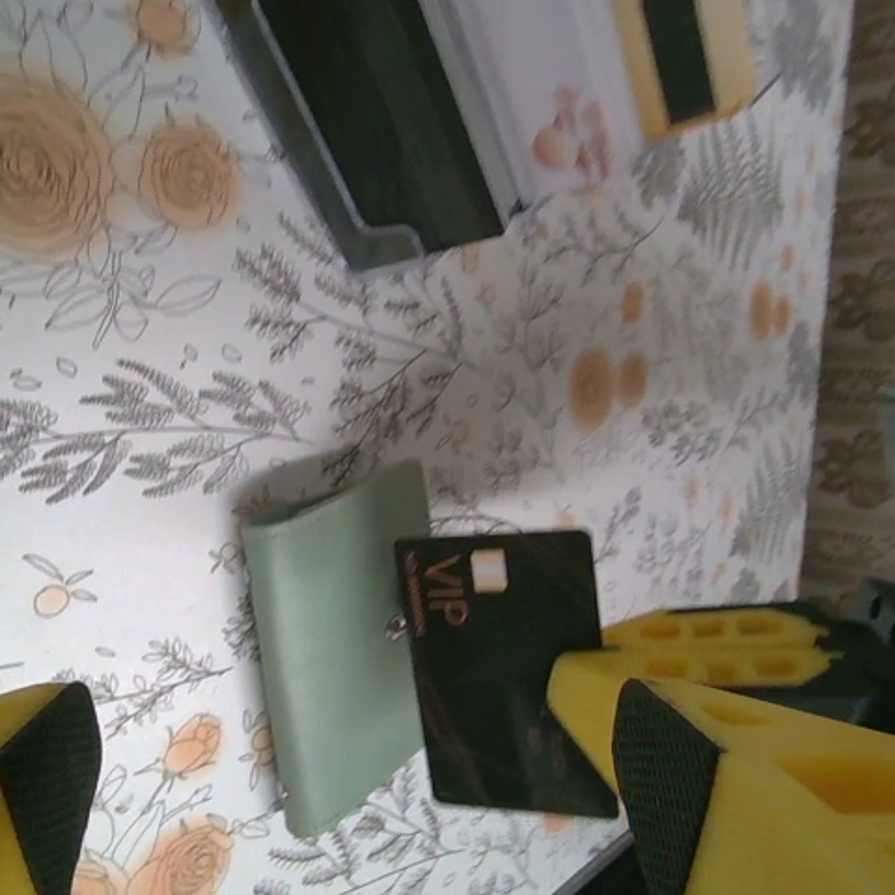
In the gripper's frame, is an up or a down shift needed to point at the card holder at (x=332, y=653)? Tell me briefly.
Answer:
Shift down.
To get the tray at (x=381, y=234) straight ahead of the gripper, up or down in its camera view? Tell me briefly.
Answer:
Direction: up.
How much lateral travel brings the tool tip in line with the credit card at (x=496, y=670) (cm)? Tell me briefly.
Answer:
Probably 4.1 centimetres right.
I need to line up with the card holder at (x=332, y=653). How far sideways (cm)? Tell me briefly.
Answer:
Close to 0.5 centimetres left.
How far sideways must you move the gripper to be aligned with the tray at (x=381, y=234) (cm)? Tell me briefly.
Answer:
0.9 centimetres right, more or less.
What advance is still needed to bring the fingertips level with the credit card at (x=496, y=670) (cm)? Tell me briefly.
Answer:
The credit card at (x=496, y=670): 8.6 centimetres.
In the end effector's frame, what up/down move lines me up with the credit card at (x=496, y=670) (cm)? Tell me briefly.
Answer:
It's 7.2 centimetres down.
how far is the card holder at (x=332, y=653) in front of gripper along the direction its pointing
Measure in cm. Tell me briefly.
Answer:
The card holder at (x=332, y=653) is 10.5 centimetres ahead.
